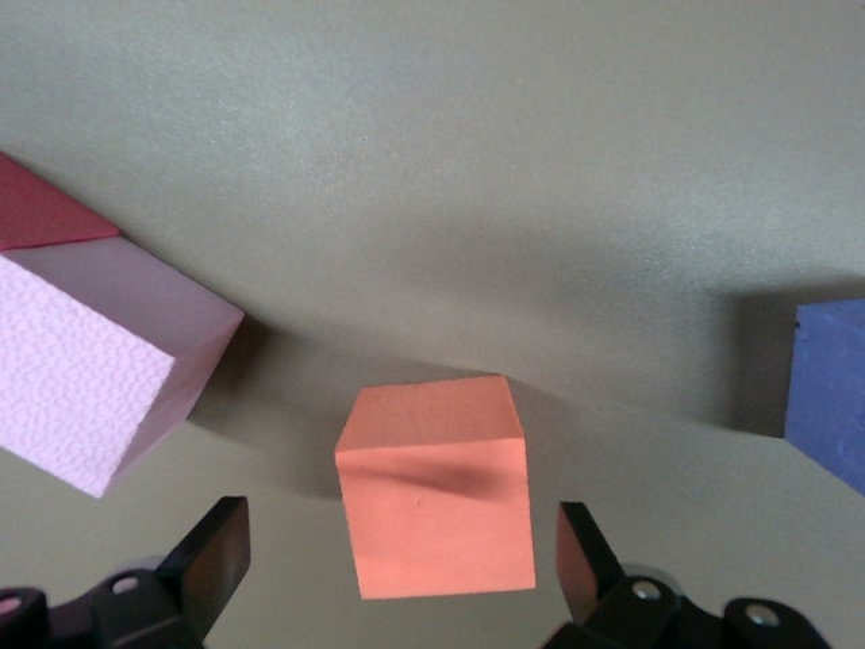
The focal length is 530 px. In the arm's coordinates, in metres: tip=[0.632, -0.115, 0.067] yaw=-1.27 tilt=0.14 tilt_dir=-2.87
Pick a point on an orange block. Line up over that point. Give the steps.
Orange block: pixel (433, 507)
Going straight down, the gripper lands at: (406, 505)
Offset right in the image: about 0.009 m
Offset up in the image: about -0.001 m
Image right, in the arm's axes = (cos(yaw), sin(yaw)) = (cos(-1.27), sin(-1.27)) = (0.296, -0.955)
Image up, in the arm's axes = (-sin(yaw), cos(yaw)) = (0.955, 0.296)
Move = offset right * image right + offset up * image up = 0.009 * (0.296, -0.955) + (-0.001) * (0.955, 0.296) = (0.002, -0.009) m
Target = tip + move = (0.632, -0.115) + (0.002, -0.009) = (0.634, -0.124) m
Length of the move = sqrt(0.002^2 + (-0.009)^2) = 0.009 m
Lined up before the move (within 0.02 m)? 0.009 < 0.02, so yes
